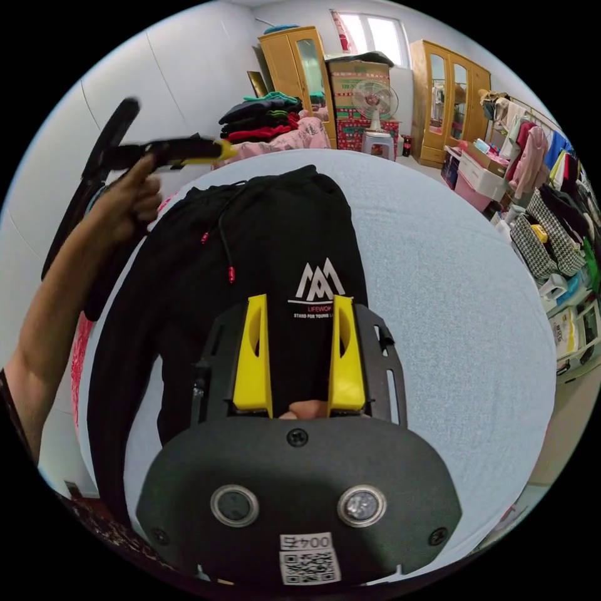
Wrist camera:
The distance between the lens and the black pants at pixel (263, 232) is 17.8 centimetres.
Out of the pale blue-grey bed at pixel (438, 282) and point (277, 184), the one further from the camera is point (277, 184).
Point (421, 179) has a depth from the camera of 18.8 centimetres.
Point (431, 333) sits 11.3 centimetres from the camera.
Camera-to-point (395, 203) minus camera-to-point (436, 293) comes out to 5.0 centimetres.
